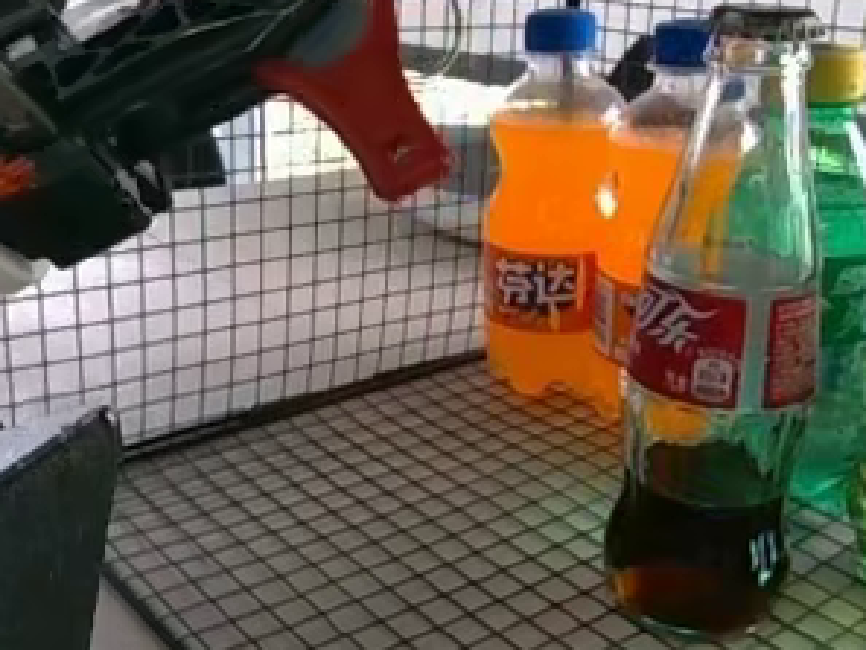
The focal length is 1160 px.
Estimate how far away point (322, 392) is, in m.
0.480
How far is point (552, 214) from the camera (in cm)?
45.8
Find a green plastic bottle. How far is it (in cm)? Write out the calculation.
Location: (852, 196)
Edge pixels: (838, 514), (855, 48)
Size in pixels = √((855 − 838)² + (514 − 48)²) = 466 px
Actual size ≈ 15.3 cm
Depth = focal length × actual size / size in pixels = 1160 × 15.3 / 466 = 38.1 cm
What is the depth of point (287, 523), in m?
0.392
